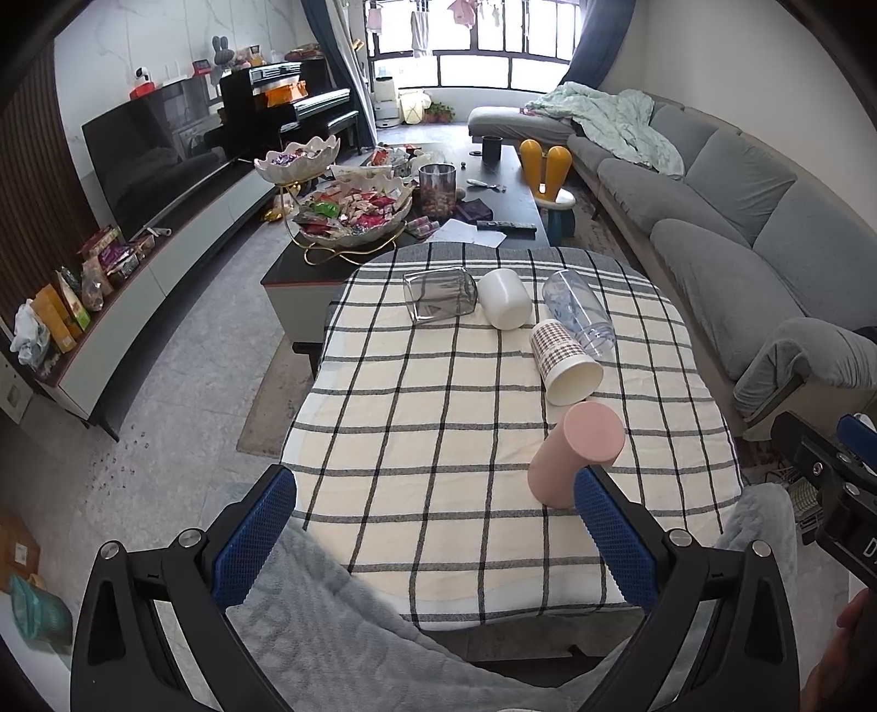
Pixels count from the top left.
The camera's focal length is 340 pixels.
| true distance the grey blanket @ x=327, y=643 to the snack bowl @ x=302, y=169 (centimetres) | 74.6 |
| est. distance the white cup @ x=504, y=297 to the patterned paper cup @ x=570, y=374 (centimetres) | 13.9 |
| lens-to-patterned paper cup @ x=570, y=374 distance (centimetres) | 35.2 |
